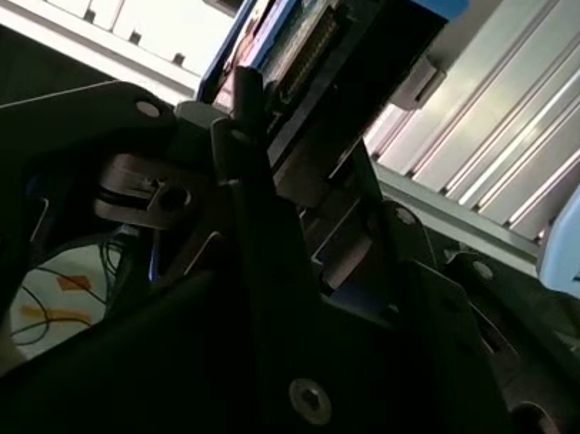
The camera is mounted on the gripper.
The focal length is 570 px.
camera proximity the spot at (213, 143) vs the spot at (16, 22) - the spot at (213, 143)
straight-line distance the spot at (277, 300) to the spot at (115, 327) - 2cm
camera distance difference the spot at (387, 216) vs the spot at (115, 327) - 5cm
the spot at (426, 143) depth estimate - 52cm
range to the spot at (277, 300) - 8cm
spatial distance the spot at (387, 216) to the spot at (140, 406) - 8cm
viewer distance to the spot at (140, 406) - 7cm
